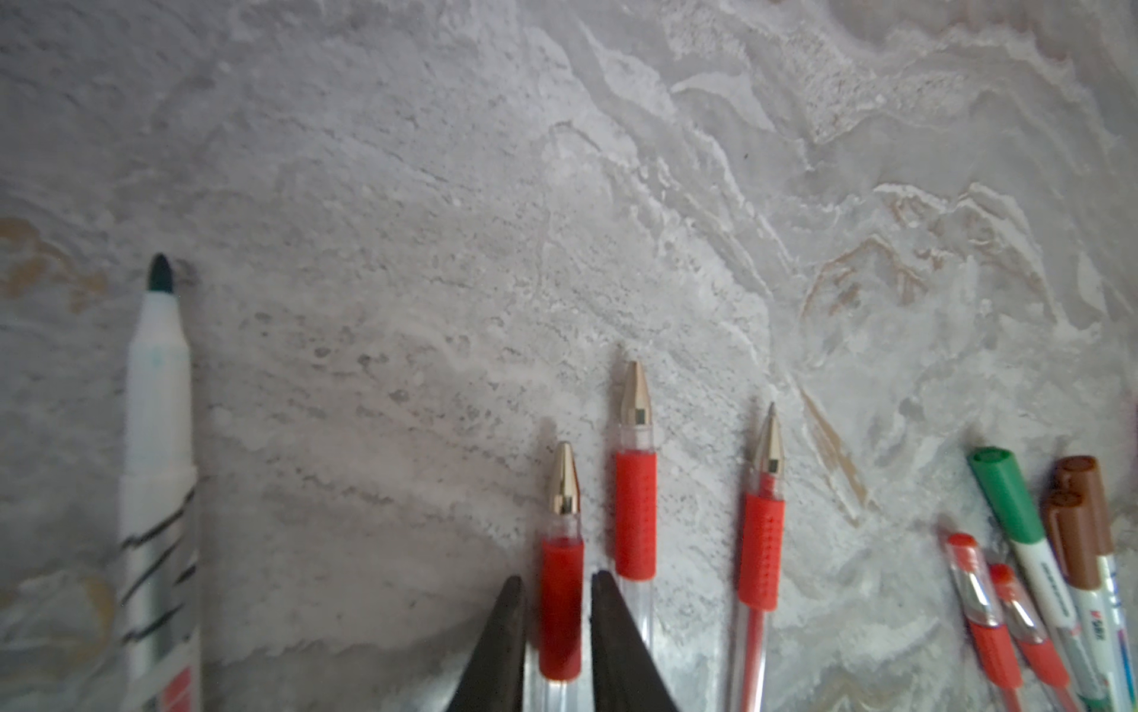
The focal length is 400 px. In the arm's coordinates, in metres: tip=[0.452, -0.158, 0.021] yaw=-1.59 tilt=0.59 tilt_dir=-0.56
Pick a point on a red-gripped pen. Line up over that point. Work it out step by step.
Red-gripped pen: at (560, 616)
Where the gripper would land: (554, 598)
Error right in the picture ≈ 0.001 m
Error up in the picture ≈ -0.004 m
Picture right, in the arm's axes = (cos(yaw), sin(yaw)) = (cos(-1.59), sin(-1.59)) = (-0.019, -1.000)
Picture up, in the arm's axes = (-sin(yaw), cos(yaw)) = (1.000, -0.019)
Move = error right × picture right + error up × picture up = 0.001 × (-0.019, -1.000) + (-0.004) × (1.000, -0.019) = (-0.004, -0.001) m
Goal = tip + move = (0.452, -0.158) + (-0.004, -0.001) = (0.448, -0.159) m
Length of the move = √((-0.004)² + (-0.001)²) = 0.004 m
Lined up to begin with (within 0.02 m)? 0.004 < 0.02, so yes
